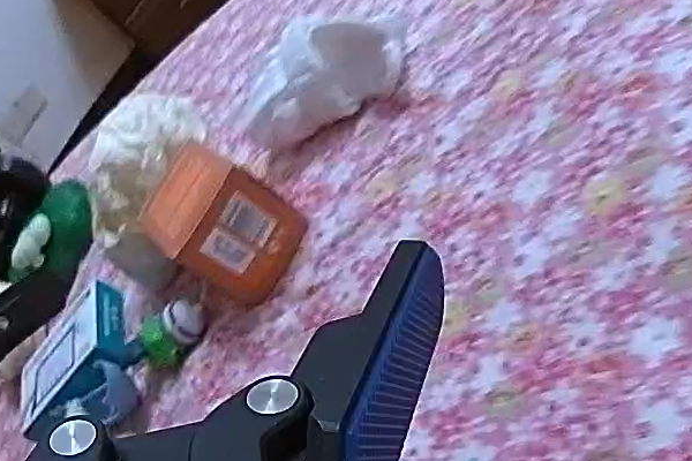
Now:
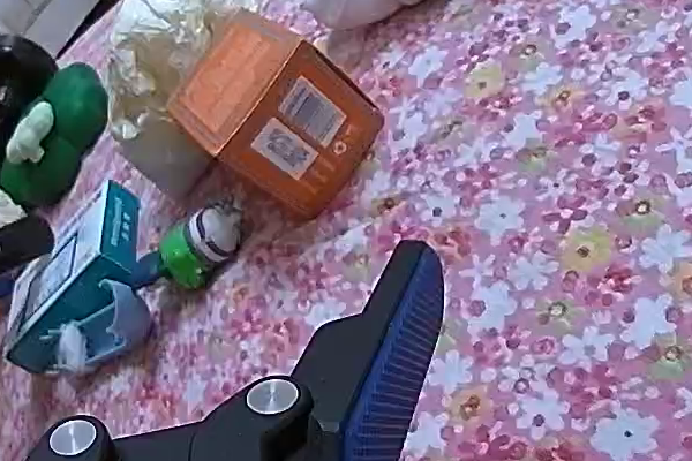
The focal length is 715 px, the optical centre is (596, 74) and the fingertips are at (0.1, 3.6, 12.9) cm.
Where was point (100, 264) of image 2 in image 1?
[96, 351]
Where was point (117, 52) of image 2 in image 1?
[95, 176]
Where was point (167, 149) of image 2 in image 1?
[143, 253]
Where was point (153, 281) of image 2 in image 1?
[138, 361]
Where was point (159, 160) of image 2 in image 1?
[138, 263]
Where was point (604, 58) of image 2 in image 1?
[467, 164]
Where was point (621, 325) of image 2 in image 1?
[470, 377]
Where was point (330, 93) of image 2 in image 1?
[261, 205]
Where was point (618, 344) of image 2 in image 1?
[469, 390]
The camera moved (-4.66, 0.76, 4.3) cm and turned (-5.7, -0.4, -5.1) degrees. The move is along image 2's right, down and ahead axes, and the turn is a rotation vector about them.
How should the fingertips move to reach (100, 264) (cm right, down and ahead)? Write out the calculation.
In image 1: (96, 351)
Lens distortion: too large to triangulate
Depth by eye ≈ 21.3 cm
Right of the camera ≈ -18.5 cm
Down from the camera ≈ 7.1 cm
Offset = (right, down, depth) − fingertips = (-18.5, 7.1, 21.3) − (0.1, 3.6, 12.9) = (-18.6, 3.5, 8.4) cm
If I closed now, would that point be between the fingertips? no
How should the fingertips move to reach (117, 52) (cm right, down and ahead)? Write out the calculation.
In image 1: (95, 176)
Lens distortion: too large to triangulate
Depth by eye ≈ 20.3 cm
Right of the camera ≈ -16.3 cm
Down from the camera ≈ -0.7 cm
Offset = (right, down, depth) − fingertips = (-16.3, -0.7, 20.3) − (0.1, 3.6, 12.9) = (-16.4, -4.3, 7.4) cm
If I closed now, would that point be between the fingertips? no
